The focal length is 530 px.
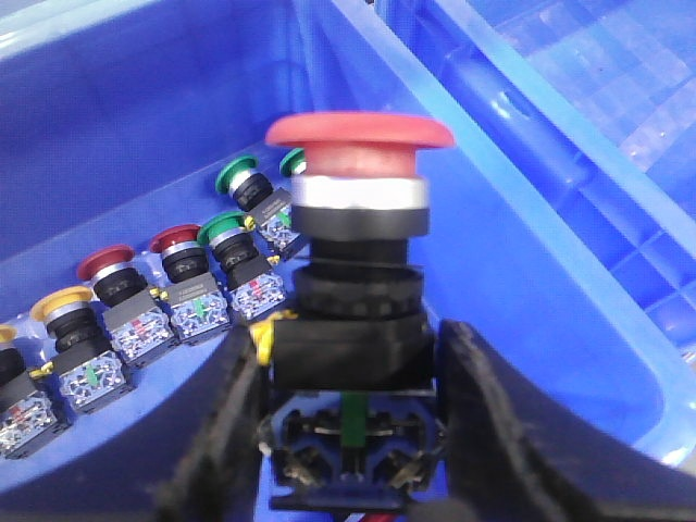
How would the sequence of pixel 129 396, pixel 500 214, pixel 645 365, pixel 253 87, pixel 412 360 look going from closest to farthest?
pixel 412 360 → pixel 645 365 → pixel 500 214 → pixel 129 396 → pixel 253 87

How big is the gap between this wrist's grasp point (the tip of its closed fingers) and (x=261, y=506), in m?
0.249

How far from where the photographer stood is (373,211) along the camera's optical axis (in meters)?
0.100

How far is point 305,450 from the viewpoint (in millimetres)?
104

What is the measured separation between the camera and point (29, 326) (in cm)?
36.0

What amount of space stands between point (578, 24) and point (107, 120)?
43.0 cm

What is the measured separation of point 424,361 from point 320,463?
28mm

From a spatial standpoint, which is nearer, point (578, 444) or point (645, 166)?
point (578, 444)

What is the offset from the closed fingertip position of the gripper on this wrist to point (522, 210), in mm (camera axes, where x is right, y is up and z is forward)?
(79, 46, 126)

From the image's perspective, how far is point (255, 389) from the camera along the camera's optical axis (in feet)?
0.313

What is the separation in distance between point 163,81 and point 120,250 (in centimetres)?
11.4

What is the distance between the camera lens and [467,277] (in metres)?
0.315

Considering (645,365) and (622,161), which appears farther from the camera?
(622,161)

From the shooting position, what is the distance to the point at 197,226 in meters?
0.370

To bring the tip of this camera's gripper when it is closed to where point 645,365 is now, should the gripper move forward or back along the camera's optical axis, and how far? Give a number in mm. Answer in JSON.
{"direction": "forward", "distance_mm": 99}

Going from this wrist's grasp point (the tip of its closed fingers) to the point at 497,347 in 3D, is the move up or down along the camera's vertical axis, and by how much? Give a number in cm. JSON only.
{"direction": "down", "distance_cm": 3.3}

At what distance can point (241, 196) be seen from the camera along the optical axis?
383 millimetres

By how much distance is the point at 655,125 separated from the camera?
0.472 m

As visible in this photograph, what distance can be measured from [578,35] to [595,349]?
376 millimetres

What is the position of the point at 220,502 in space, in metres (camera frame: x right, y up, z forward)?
(-0.017, -0.036, 0.073)

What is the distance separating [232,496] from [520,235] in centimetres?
19.7

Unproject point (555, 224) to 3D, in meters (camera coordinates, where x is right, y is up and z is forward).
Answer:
(0.092, 0.006, 0.239)

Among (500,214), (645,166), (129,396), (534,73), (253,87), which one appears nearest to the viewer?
(500,214)

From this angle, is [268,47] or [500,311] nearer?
[500,311]

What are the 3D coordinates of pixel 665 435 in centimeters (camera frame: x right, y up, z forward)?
(11.7, -7.3, 20.1)

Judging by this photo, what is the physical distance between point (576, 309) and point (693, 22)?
44.4 cm

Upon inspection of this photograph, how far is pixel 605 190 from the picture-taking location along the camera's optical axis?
0.271 metres
